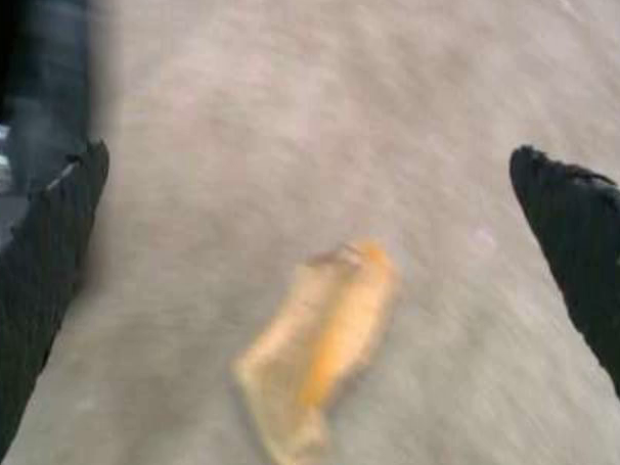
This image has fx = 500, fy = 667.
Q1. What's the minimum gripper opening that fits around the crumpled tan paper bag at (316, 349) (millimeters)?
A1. That'd be about 86 mm.

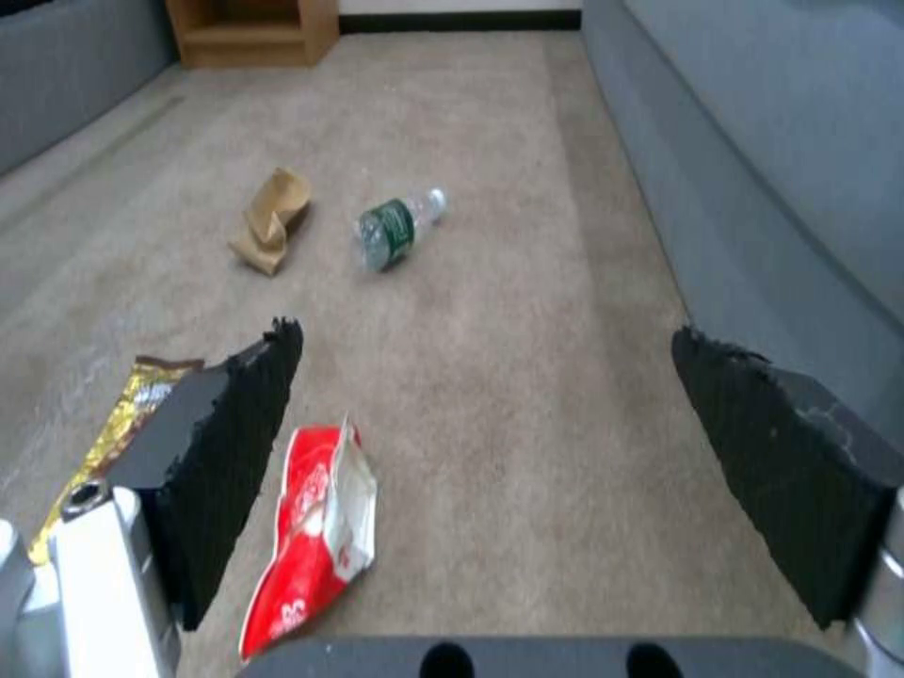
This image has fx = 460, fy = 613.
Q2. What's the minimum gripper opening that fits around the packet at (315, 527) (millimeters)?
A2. That'd be about 87 mm.

